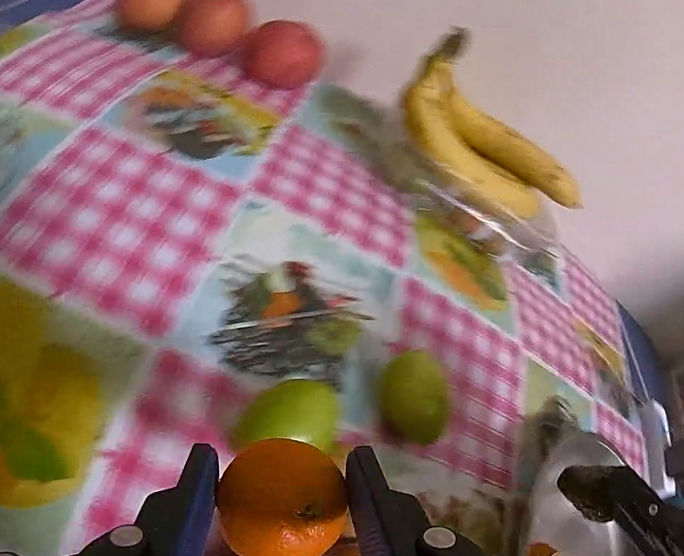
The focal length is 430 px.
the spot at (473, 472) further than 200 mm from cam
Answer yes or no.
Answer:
yes
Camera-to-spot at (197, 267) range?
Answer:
230 mm
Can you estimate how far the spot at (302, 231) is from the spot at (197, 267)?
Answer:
80 mm
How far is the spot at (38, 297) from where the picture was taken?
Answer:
173 mm
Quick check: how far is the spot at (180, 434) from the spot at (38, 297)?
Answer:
100 mm
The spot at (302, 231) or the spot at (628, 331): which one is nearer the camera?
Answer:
the spot at (302, 231)
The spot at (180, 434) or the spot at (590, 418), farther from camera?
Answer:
the spot at (590, 418)
